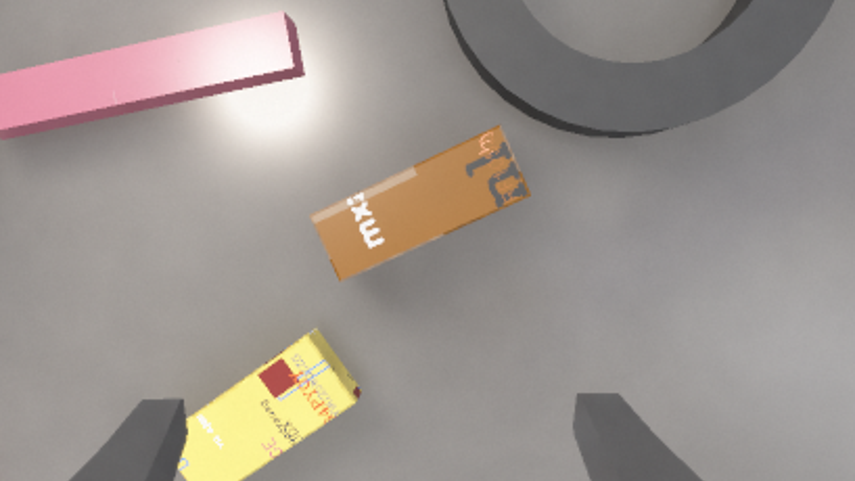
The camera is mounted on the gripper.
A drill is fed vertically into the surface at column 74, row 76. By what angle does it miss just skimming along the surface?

Around 90 deg.

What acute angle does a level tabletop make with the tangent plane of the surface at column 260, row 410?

Around 0 deg.

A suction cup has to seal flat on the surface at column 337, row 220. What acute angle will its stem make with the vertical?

Around 0 deg.

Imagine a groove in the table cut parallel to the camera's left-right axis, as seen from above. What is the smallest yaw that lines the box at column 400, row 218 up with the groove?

Around 24 deg.

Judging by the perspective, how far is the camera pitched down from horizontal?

Around 86 deg.

